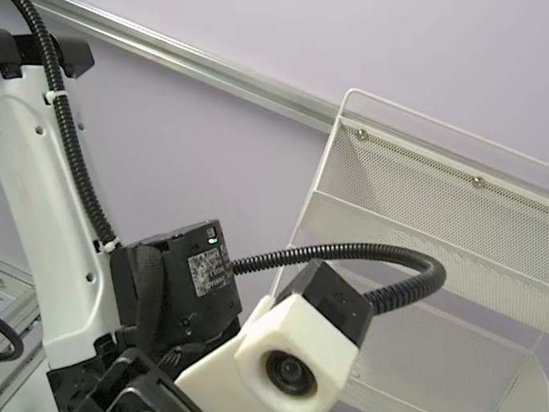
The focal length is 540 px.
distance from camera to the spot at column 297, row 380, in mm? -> It's 191 mm away.
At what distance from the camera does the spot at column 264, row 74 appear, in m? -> That's 0.663 m.
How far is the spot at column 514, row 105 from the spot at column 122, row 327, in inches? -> Best guess: 20.1 in.
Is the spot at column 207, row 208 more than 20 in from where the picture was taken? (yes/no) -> Yes
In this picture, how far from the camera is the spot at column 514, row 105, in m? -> Roughly 0.636 m.
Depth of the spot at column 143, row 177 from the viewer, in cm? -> That's 73.0 cm.
